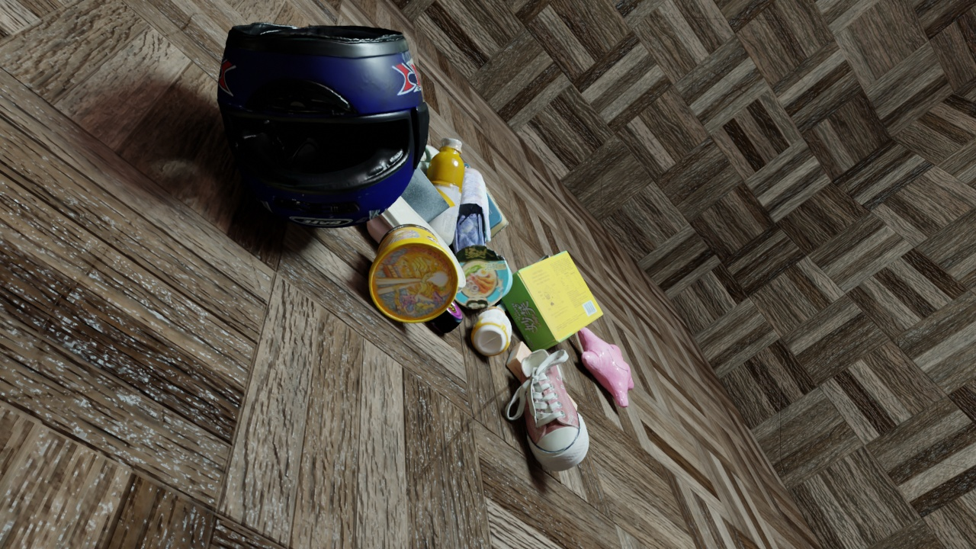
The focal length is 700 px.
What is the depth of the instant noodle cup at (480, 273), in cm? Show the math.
Edge pixels: (482, 245), (482, 309)
True size ~ 11.3 cm
Size in pixels = 309 - 245 = 64 px
Distance = focal length * true size / size in pixels = 700 * 11.3 / 64 = 123.6 cm
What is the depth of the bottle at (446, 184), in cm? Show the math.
Edge pixels: (456, 139), (442, 239)
True size ~ 17.7 cm
Size in pixels = sqrt((456 - 442)**2 + (239 - 139)**2) = 101 px
Distance = focal length * true size / size in pixels = 700 * 17.7 / 101 = 122.7 cm
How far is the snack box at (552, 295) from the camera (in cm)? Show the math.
Edge pixels: (525, 266), (567, 338)
True size ~ 16.6 cm
Size in pixels = sqrt((567 - 525)**2 + (338 - 266)**2) = 83 px
Distance = focal length * true size / size in pixels = 700 * 16.6 / 83 = 140.0 cm
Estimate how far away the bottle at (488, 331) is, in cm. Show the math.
Edge pixels: (491, 307), (491, 356)
True size ~ 8.0 cm
Size in pixels = 356 - 307 = 49 px
Distance = focal length * true size / size in pixels = 700 * 8.0 / 49 = 114.3 cm
